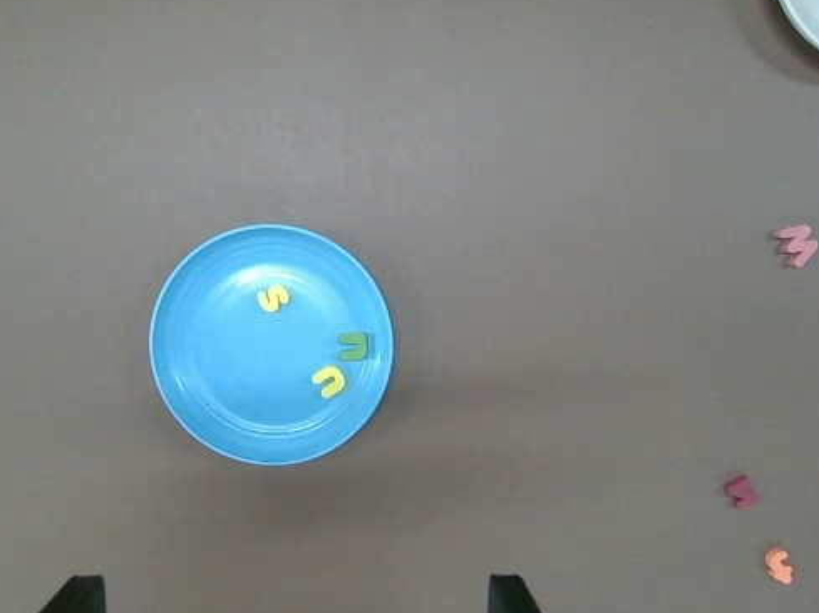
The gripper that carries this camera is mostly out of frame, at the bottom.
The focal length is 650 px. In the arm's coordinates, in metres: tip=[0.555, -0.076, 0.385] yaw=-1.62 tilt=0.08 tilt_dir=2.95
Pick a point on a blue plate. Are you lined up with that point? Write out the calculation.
Blue plate: pixel (220, 386)
Spot straight below the gripper: (333, 343)
Gap right in the picture ≈ -0.095 m
Gap up in the picture ≈ -0.034 m
Picture right, in the arm's axes = (cos(yaw), sin(yaw)) = (cos(-1.62), sin(-1.62)) = (-0.049, -0.999)
Picture up, in the arm's axes = (-sin(yaw), cos(yaw)) = (0.999, -0.049)
Move = gap right × picture right + gap up × picture up = -0.095 × (-0.049, -0.999) + (-0.034) × (0.999, -0.049) = (-0.029, 0.097) m
Target = tip + move = (0.555, -0.076) + (-0.029, 0.097) = (0.526, 0.021) m
Distance to move = √((-0.029)² + 0.097²) = 0.101 m
Lined up (within 0.02 m)? 0.101 ≥ 0.02, so no
